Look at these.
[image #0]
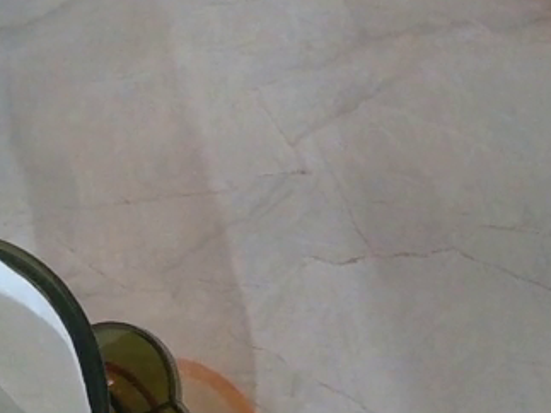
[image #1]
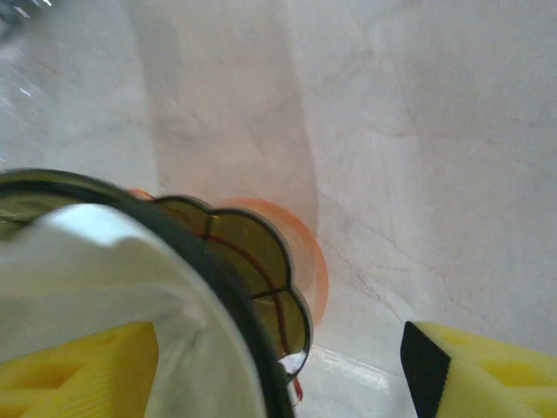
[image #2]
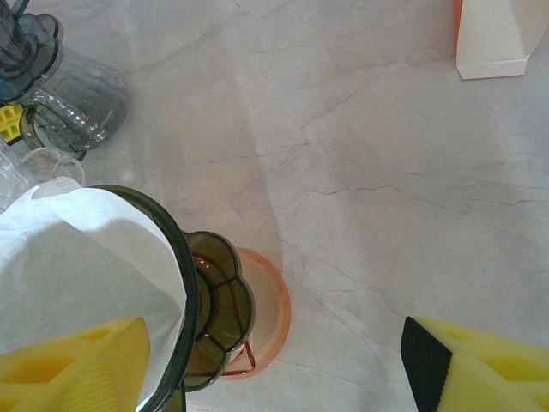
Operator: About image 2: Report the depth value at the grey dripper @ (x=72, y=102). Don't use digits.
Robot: Thirty-three centimetres
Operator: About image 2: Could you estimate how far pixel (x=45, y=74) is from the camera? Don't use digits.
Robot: Twenty-nine centimetres
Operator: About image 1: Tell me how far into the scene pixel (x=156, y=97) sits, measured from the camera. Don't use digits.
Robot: Twenty-four centimetres
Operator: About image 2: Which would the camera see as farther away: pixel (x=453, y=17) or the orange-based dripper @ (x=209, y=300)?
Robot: Pixel (x=453, y=17)
